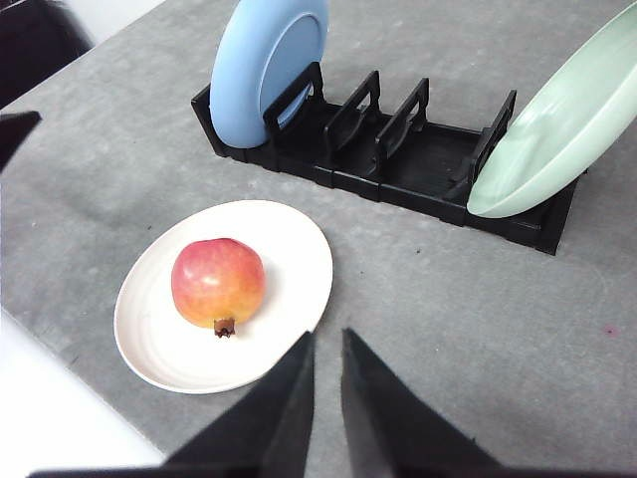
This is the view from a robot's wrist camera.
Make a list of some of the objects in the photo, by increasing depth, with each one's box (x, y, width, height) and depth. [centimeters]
1. light green plate: [467, 2, 170, 216], 37.7 cm
2. white plate: [114, 200, 218, 193], 39.0 cm
3. blue plate: [210, 0, 117, 148], 41.4 cm
4. black dish rack: [192, 63, 385, 192], 49.4 cm

